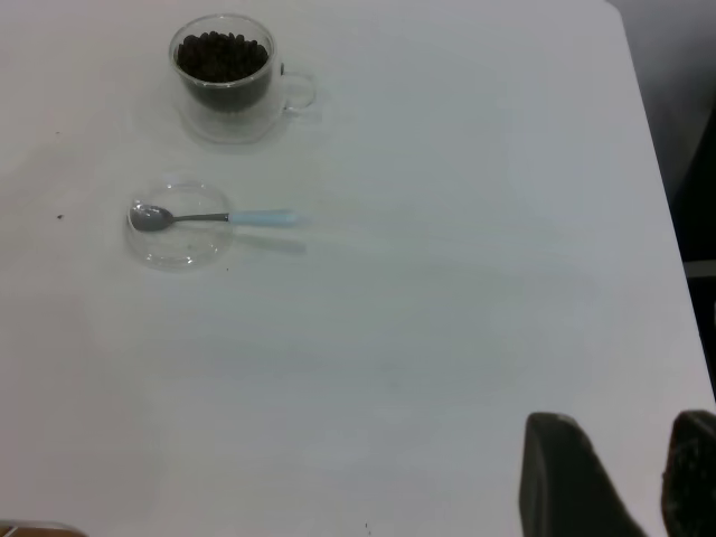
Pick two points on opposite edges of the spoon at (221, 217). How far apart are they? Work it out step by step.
Real size: about 13.4 cm
Opposite edges: (130, 217), (297, 217)
Apparent size = 297 - 130 = 167 px
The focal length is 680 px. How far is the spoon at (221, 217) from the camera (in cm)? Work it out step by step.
Depth = focal length * real size / apparent size = 680 * 13.4 / 167 = 54.6 cm
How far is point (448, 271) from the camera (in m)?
0.548
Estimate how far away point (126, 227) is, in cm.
55.9
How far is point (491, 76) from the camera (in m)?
0.666
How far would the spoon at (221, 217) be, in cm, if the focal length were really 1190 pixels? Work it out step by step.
Depth = focal length * real size / apparent size = 1190 * 13.4 / 167 = 95.5 cm
